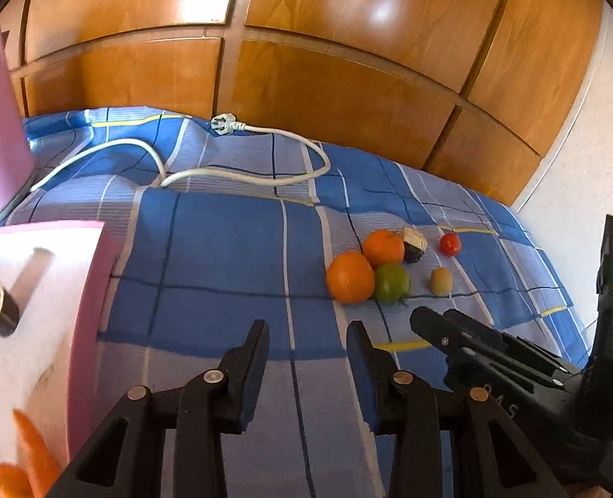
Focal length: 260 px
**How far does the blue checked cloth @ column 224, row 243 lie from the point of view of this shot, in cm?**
19.7 cm

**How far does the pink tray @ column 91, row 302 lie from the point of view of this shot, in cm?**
11.6 cm

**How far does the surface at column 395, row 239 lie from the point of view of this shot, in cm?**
22.2 cm

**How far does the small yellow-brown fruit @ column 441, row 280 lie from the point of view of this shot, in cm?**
22.4 cm

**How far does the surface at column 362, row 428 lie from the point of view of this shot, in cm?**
13.2 cm

